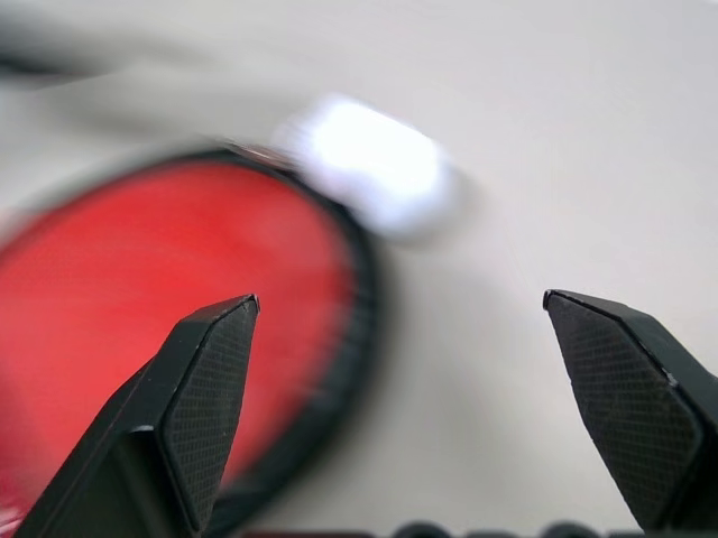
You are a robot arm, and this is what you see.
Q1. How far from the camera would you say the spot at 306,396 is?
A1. 167 mm

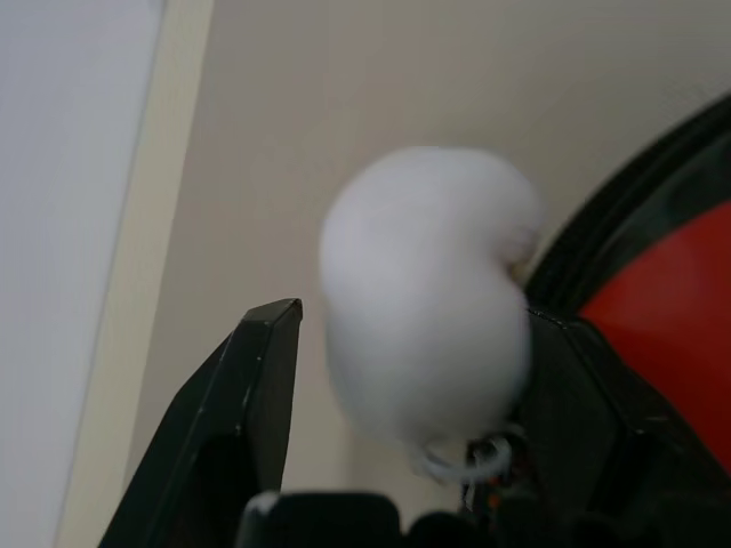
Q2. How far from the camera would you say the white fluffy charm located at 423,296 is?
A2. 78 mm

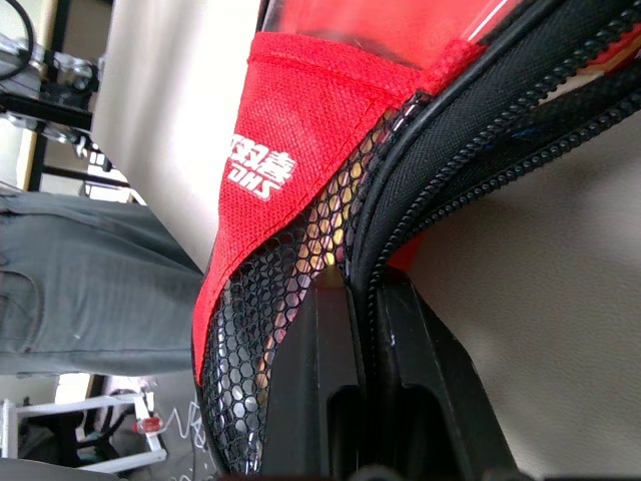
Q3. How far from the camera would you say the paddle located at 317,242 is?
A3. 103 mm

